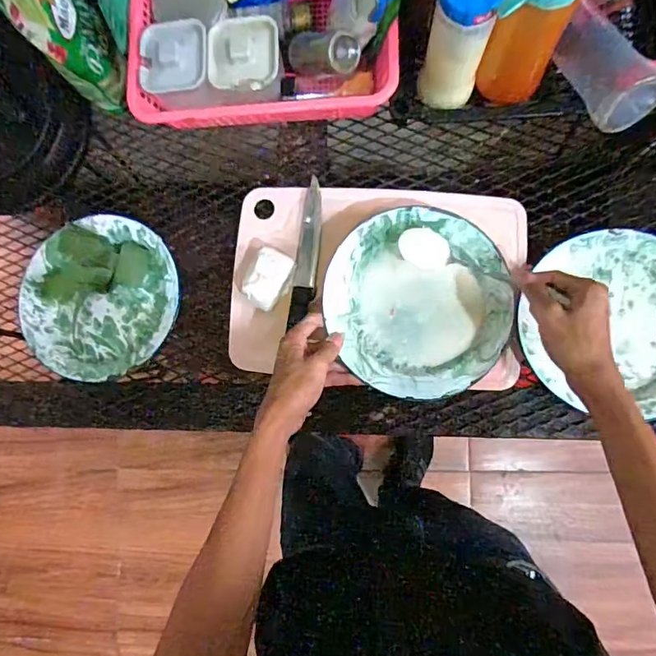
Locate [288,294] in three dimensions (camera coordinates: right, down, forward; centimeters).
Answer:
(-4.9, -4.1, 60.5)

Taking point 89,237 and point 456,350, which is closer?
point 456,350

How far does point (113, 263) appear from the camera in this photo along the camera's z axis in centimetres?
63.1

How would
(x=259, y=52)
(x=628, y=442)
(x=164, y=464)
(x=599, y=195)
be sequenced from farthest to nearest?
(x=164, y=464) → (x=599, y=195) → (x=259, y=52) → (x=628, y=442)

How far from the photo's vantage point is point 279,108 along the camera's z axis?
0.597 metres

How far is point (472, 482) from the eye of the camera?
51.07 inches

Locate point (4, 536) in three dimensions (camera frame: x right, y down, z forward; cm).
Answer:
(-95.8, 61.8, 139.5)

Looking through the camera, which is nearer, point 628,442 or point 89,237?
point 628,442

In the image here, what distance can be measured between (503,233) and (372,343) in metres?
0.205

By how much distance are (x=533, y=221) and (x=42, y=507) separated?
1.518 m

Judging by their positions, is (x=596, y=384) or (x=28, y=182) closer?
(x=596, y=384)

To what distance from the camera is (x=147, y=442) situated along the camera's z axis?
55.17 inches

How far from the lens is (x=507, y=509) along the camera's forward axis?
1.273 meters

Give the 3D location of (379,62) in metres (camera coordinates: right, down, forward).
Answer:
(0.060, -0.310, 0.575)

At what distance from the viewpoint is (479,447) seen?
1.299 metres

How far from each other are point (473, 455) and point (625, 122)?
953 mm

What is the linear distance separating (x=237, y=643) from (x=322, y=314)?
0.318 meters

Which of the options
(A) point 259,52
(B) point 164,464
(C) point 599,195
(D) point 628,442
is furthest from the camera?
(B) point 164,464

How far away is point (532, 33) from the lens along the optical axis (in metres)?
0.542

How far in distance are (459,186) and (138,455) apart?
3.958ft

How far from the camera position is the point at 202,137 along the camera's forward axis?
0.652m

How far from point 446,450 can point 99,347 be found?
0.967m

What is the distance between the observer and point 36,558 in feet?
4.578
